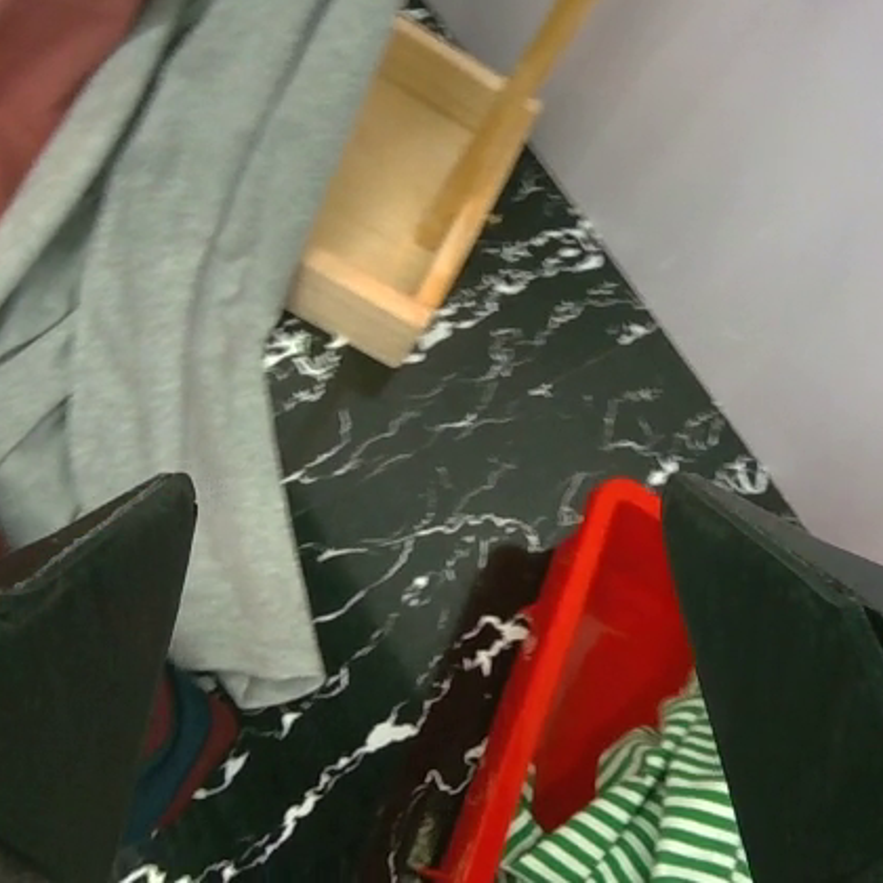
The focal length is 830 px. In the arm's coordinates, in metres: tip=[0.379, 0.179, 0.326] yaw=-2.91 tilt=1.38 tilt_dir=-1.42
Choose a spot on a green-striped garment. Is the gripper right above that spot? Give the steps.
Green-striped garment: at (659, 820)
Where the gripper would land: (206, 696)
Gap right in the picture ≈ 0.205 m
Gap up in the picture ≈ -0.053 m
Picture right, in the arm's axes = (cos(yaw), sin(yaw)) = (cos(-2.91), sin(-2.91)) = (-0.973, -0.230)
Picture up, in the arm's axes = (-sin(yaw), cos(yaw)) = (0.230, -0.973)
Move = gap right × picture right + gap up × picture up = 0.205 × (-0.973, -0.230) + (-0.053) × (0.230, -0.973) = (-0.212, 0.004) m
Target = tip + move = (0.379, 0.179) + (-0.212, 0.004) = (0.167, 0.183) m
Length of the move = √((-0.212)² + 0.004²) = 0.212 m
Lined up (within 0.02 m)? 0.212 ≥ 0.02, so no
